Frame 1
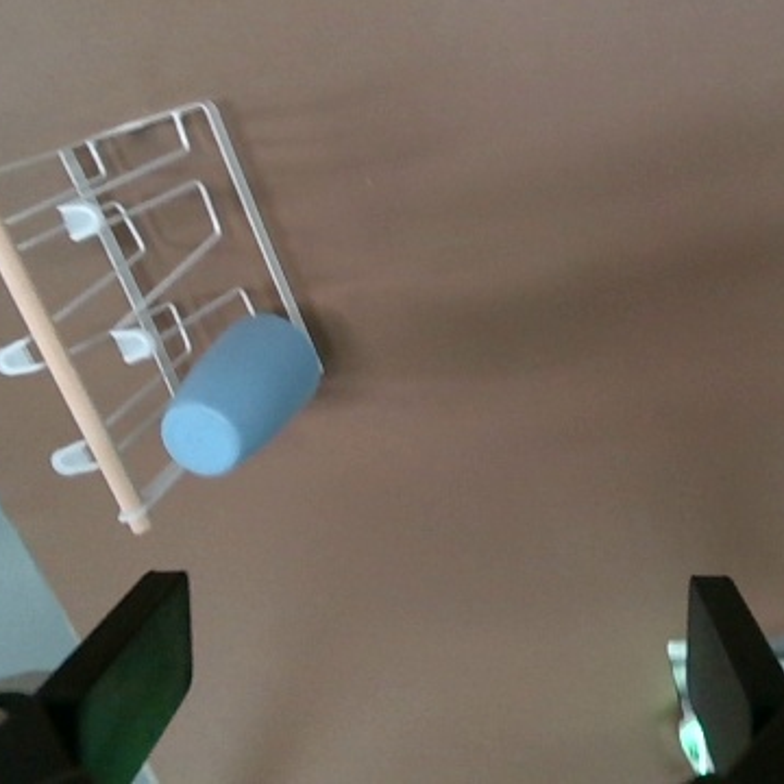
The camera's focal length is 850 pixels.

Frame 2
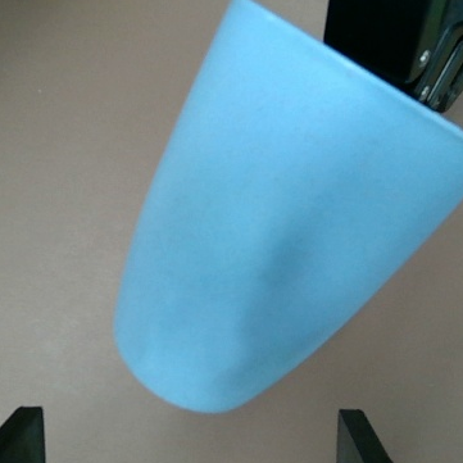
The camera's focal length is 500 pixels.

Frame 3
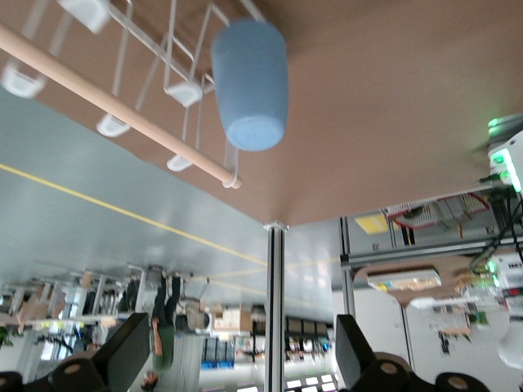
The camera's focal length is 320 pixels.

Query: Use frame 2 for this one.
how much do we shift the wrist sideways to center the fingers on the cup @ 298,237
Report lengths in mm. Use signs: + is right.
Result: +40
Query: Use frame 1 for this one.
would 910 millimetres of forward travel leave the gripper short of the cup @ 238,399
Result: No
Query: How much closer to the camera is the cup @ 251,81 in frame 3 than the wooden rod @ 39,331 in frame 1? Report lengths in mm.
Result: 214
